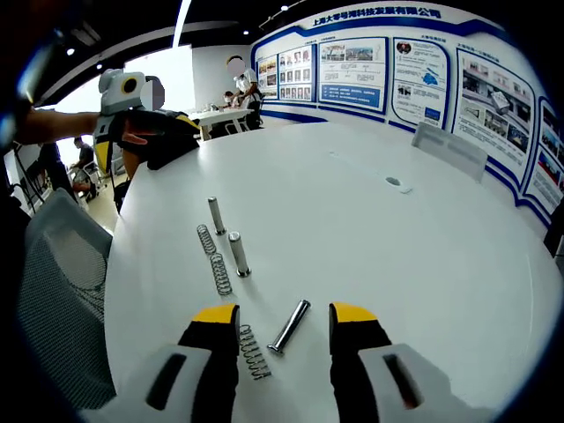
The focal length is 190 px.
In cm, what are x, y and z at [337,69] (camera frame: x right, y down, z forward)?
(73.1, -207.1, 189.7)

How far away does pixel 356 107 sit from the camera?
2.00 metres

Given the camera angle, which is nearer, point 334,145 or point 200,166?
point 200,166

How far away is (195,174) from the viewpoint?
43.0 cm

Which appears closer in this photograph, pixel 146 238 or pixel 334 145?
pixel 146 238

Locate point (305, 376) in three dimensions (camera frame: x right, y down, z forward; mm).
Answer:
(17, 131, 112)

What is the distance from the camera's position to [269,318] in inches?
6.23

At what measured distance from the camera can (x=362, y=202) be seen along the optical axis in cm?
31.4

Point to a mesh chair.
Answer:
(53, 291)

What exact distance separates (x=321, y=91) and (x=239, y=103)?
126.0cm

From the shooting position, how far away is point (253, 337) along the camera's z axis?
142mm

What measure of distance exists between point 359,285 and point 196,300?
0.586 ft

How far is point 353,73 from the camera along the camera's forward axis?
5.736 feet

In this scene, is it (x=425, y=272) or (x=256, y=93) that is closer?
(x=425, y=272)

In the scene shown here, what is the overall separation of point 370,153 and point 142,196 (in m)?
0.68

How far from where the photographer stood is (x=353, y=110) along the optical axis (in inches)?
81.47

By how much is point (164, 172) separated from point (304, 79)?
10.029 feet

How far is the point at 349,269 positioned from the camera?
202mm
